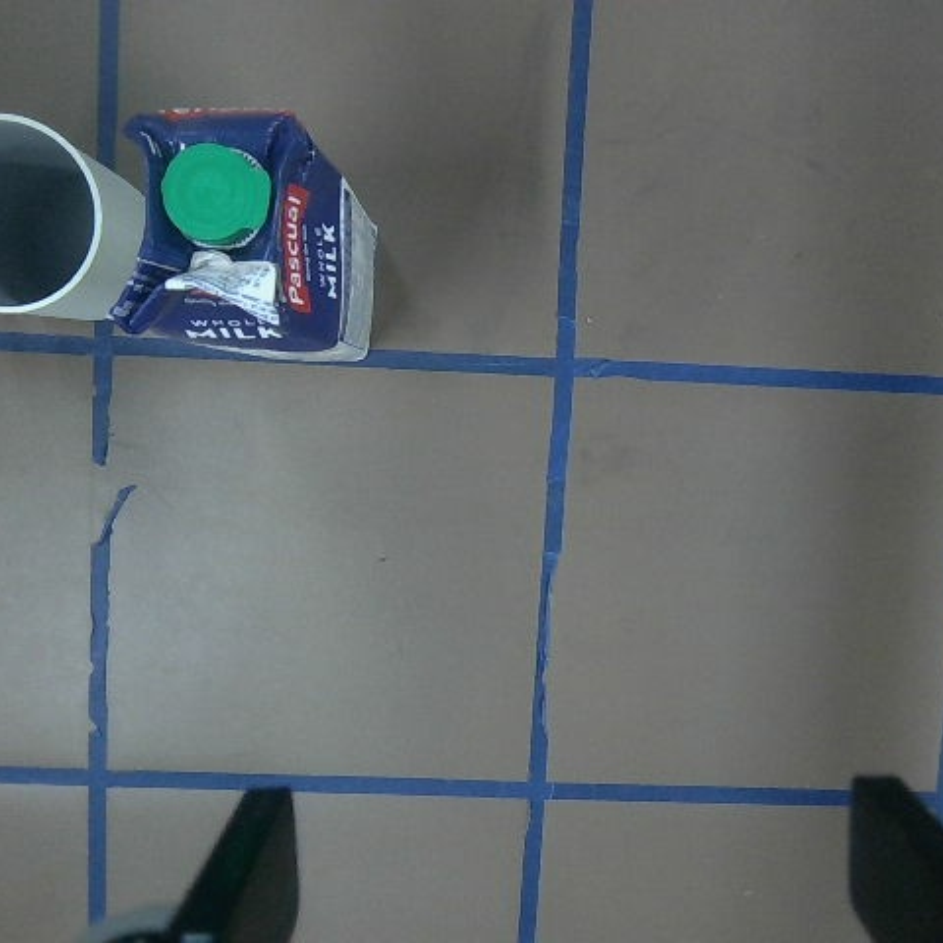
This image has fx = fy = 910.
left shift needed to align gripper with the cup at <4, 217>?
Yes.
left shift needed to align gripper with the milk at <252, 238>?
Yes.
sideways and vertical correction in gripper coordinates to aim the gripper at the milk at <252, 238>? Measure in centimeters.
Left 9.3 centimeters and up 11.8 centimeters.
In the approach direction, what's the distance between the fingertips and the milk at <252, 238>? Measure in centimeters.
15.3 centimeters.
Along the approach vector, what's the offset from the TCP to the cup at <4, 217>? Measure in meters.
0.313 meters.
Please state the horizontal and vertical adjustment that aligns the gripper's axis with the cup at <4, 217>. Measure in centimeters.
Left 26.0 centimeters and up 15.1 centimeters.
